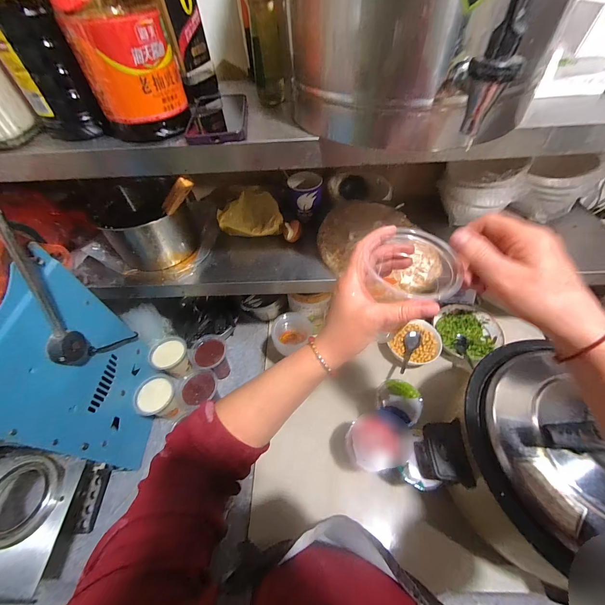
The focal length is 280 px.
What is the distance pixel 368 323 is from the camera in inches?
10.45

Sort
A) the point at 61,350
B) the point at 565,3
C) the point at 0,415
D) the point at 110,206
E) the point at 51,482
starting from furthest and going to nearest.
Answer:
the point at 110,206
the point at 51,482
the point at 61,350
the point at 0,415
the point at 565,3

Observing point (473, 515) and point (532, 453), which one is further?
point (473, 515)

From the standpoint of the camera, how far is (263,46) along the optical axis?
0.414m

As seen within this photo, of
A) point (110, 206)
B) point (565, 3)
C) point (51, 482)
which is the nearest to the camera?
point (565, 3)

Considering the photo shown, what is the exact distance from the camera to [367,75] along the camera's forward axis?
1.109 feet

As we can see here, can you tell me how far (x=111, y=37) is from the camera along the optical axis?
1.023 feet

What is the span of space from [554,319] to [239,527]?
636 mm

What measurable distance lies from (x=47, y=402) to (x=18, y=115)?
41.9 cm

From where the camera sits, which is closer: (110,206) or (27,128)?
(27,128)

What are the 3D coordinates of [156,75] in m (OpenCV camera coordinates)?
(-0.181, -0.281, 0.343)

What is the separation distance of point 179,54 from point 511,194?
2.159ft

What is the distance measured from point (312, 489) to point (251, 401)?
422 mm

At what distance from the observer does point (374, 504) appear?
0.581 metres

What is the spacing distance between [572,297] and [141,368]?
75.5cm

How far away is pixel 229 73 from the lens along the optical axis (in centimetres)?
54.4

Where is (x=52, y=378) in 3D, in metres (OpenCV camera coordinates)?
(-0.401, 0.122, 0.445)

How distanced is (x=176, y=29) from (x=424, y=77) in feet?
1.221

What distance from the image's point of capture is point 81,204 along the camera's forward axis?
0.651 meters

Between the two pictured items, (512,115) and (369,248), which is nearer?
(369,248)

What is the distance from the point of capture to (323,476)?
2.012 ft

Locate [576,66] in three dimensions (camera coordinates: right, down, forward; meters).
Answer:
(0.391, -0.336, 0.396)

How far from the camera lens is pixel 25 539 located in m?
0.453
